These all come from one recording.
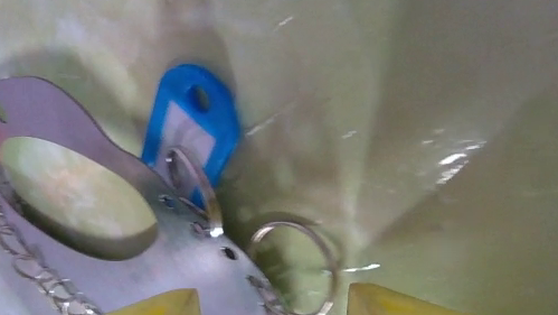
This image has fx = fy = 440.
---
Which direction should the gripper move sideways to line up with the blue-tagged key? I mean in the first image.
left
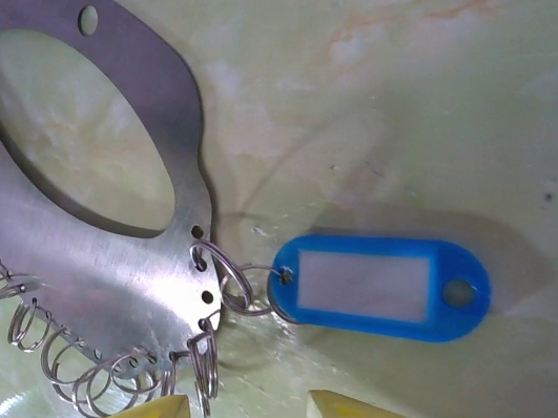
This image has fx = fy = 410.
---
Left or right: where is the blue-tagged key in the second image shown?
right
